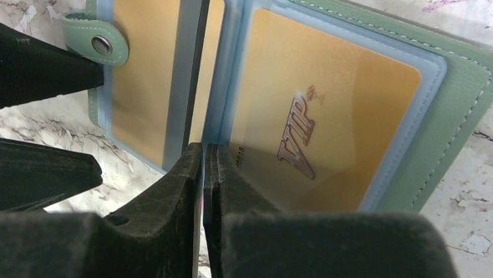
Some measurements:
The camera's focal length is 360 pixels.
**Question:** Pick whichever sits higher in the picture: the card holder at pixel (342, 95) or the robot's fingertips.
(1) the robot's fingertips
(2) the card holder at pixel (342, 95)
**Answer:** 2

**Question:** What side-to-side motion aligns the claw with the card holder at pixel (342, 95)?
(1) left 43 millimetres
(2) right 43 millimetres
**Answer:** 2

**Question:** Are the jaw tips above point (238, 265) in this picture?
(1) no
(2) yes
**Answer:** 2

